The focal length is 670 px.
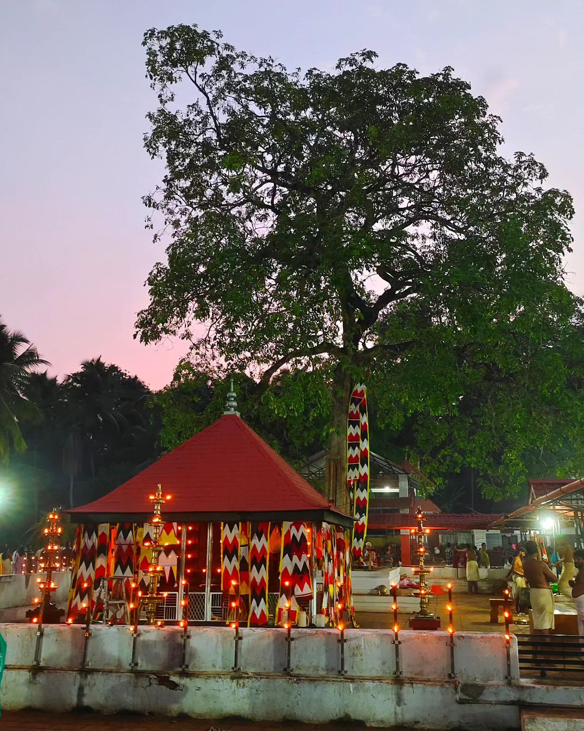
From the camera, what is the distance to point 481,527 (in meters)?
33.6

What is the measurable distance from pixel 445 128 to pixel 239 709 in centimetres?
1609

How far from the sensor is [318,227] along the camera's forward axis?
58.4 ft

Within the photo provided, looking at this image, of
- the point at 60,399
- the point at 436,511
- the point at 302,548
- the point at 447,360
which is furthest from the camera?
the point at 60,399

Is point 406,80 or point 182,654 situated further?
point 406,80

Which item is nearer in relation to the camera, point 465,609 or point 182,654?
point 182,654

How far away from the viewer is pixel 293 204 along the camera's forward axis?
19141 mm

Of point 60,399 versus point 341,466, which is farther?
point 60,399

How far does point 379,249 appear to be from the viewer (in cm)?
1725

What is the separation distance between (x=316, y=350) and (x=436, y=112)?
740 cm

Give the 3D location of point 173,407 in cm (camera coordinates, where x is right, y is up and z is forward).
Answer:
(-345, -122, 1952)

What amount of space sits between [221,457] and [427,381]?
6574mm

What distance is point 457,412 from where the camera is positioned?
63.9 ft

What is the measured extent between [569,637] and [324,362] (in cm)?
982

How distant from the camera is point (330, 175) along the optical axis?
18.0 metres

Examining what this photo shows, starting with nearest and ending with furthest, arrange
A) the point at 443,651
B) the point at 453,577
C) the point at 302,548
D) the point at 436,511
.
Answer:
the point at 443,651 < the point at 302,548 < the point at 453,577 < the point at 436,511

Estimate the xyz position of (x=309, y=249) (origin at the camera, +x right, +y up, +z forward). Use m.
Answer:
(0.47, 3.12, 18.05)

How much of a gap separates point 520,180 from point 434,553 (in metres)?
28.1

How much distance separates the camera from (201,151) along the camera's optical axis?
20.0 meters

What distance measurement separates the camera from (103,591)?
44.4 feet

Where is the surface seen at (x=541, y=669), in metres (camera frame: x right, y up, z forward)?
(2.99, -3.65, 8.09)

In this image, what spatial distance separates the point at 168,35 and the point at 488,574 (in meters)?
21.6

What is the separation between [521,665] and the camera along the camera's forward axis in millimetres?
8641
